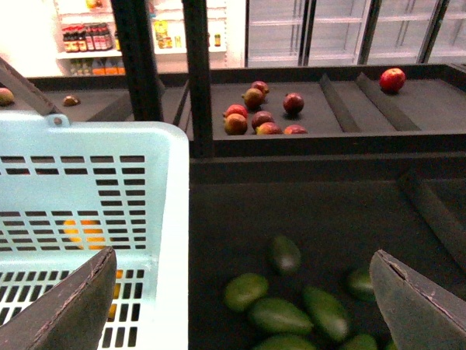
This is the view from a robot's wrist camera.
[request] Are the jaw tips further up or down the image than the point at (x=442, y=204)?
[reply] Down
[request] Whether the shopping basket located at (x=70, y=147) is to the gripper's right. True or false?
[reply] False
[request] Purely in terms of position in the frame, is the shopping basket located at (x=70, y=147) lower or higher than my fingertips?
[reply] Higher
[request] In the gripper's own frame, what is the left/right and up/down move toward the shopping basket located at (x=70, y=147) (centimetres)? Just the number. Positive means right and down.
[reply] (-15.3, 4.5)
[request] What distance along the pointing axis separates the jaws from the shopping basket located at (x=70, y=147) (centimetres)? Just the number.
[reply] 20.5
